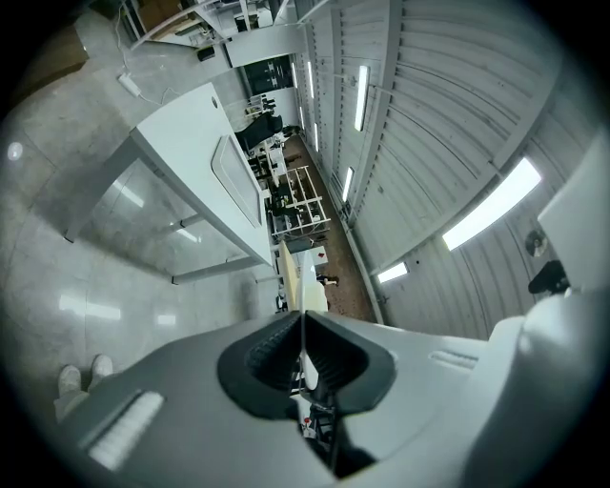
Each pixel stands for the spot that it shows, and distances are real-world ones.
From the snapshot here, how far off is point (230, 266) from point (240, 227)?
32.3 cm

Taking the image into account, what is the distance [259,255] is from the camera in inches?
20.64

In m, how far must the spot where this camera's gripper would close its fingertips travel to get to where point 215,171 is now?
0.365

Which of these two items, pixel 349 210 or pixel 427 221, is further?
pixel 349 210

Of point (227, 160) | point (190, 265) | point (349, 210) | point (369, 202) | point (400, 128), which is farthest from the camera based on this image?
point (349, 210)

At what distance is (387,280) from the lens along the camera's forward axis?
7.180 feet

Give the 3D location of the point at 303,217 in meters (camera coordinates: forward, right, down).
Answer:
(3.473, -0.025, -0.622)

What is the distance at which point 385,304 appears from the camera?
2.842 meters

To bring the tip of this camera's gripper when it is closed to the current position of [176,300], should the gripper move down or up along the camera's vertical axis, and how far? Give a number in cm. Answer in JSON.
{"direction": "down", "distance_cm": 27.0}

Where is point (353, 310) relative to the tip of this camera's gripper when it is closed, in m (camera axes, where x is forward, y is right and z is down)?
(2.936, 1.108, 1.493)

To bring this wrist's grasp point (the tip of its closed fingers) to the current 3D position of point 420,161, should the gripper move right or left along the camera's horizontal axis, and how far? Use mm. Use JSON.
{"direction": "right", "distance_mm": 1313}

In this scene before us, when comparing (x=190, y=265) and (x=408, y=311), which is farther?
(x=408, y=311)

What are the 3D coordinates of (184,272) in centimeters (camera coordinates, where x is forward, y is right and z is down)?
(73.6, -74.8, 18.1)

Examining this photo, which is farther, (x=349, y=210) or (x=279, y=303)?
(x=349, y=210)

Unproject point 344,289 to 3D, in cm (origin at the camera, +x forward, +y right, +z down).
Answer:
(320.0, 93.0, 107.6)

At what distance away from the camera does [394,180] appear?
1.821 metres

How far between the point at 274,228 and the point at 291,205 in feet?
2.309

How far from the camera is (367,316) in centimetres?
296.6

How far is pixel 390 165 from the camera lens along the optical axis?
1780 mm

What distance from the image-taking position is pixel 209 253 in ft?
3.407

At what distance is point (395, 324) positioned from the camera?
2577 mm

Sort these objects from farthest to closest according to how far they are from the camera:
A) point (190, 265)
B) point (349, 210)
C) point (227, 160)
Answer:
point (349, 210) > point (190, 265) > point (227, 160)

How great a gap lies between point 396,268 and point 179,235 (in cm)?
245.6

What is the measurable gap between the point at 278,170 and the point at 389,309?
3494mm

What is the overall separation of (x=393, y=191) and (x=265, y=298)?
2511mm

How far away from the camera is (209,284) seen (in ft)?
3.117

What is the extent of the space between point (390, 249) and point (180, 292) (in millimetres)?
2894
